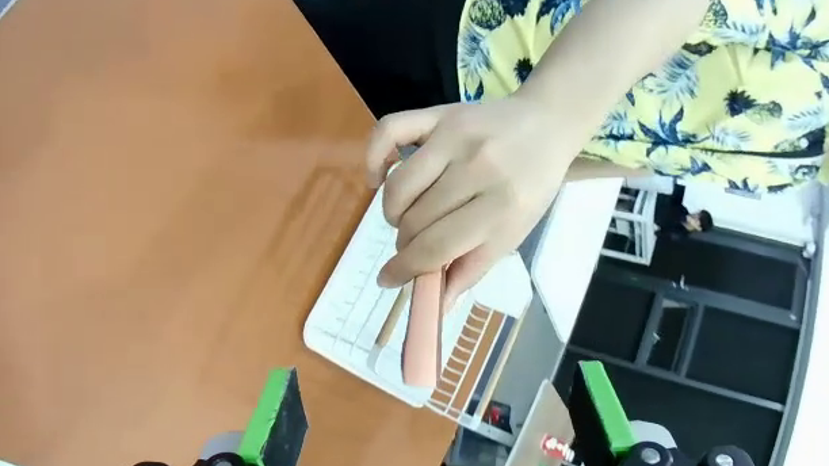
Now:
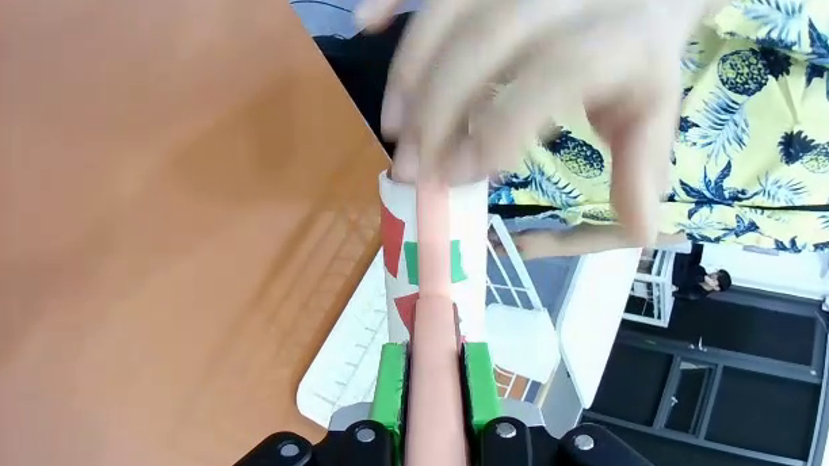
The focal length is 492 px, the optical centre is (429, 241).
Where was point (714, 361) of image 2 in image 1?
[696, 300]
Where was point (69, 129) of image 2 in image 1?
[111, 124]
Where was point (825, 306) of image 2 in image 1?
[806, 253]
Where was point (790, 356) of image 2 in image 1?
[770, 300]
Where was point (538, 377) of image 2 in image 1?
[512, 312]
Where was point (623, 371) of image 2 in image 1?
[607, 308]
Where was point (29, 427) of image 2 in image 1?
[86, 374]
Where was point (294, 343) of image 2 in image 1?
[300, 286]
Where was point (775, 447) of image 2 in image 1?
[755, 389]
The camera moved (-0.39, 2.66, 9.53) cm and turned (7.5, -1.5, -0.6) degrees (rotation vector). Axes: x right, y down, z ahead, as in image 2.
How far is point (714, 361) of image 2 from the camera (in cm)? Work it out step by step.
In image 1: (696, 300)
Lens distortion: too large to triangulate
Estimated depth ≈ 456.2 cm
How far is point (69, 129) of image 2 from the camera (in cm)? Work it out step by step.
In image 1: (111, 124)
Lens distortion: too large to triangulate
Estimated depth ≈ 29.9 cm
